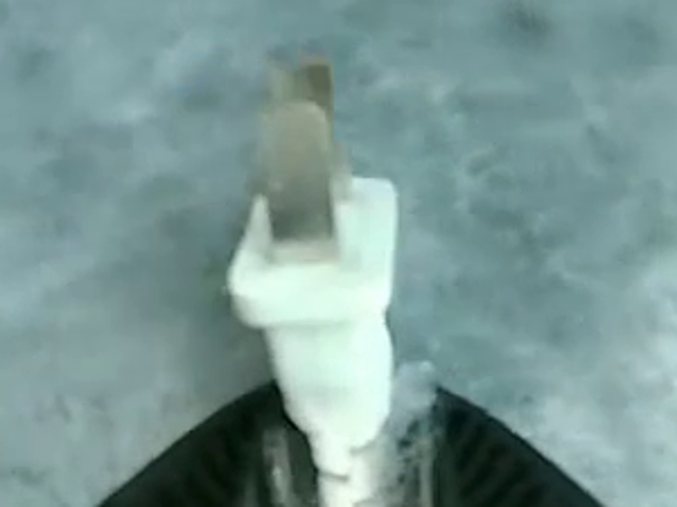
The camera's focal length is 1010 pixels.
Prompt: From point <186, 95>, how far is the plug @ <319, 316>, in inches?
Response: 1.3

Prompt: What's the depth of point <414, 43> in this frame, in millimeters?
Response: 108

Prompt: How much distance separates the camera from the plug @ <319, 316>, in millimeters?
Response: 94

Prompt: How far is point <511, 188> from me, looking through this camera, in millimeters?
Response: 113

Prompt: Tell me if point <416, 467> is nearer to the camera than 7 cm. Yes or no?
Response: No.

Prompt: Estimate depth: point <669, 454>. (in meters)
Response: 0.124

